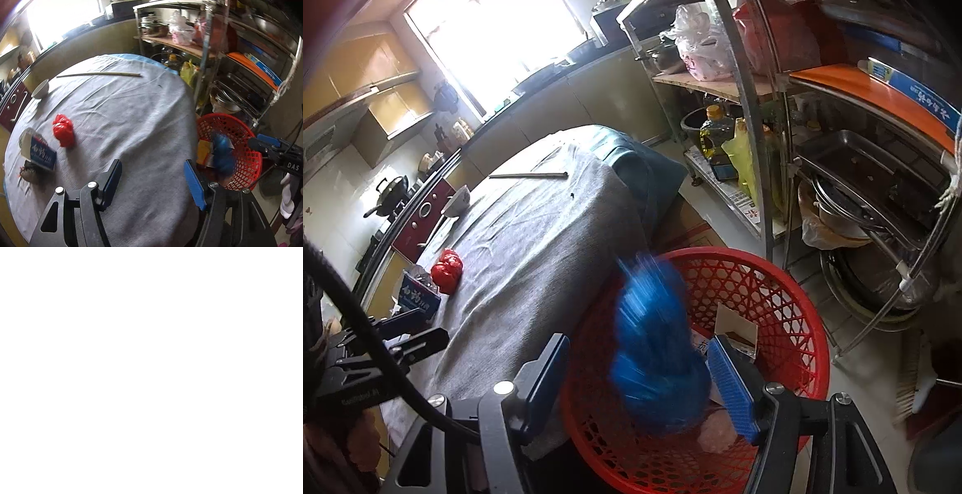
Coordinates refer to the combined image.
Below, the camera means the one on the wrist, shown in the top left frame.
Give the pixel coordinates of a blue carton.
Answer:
(42,153)

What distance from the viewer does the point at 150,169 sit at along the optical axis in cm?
18.2

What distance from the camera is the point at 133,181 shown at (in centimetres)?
17.2

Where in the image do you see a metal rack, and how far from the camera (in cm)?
(210, 56), 45.5 cm

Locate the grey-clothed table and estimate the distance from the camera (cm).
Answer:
(133, 114), 25.4 cm

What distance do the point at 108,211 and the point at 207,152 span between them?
0.292 meters

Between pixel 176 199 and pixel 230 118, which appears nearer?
pixel 176 199

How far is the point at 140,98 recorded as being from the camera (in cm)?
28.3

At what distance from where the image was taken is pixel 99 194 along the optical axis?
66 millimetres

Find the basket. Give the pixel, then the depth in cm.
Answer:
[246, 159], 26.8 cm

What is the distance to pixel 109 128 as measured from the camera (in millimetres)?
237

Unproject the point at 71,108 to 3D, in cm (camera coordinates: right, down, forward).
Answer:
(-24.2, -5.1, 29.5)

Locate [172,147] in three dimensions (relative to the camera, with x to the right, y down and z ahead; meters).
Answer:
(0.038, 0.041, 0.199)

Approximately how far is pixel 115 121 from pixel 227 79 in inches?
25.44

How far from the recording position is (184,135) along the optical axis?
0.686 ft

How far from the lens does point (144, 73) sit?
0.341m

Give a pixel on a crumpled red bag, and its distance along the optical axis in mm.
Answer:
(63, 131), 195 mm

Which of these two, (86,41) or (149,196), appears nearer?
(149,196)

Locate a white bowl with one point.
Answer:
(42,89)

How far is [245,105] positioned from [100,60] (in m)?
0.733

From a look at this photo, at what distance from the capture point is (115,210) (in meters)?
0.143

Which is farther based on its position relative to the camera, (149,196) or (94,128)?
(94,128)

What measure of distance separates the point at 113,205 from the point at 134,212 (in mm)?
37
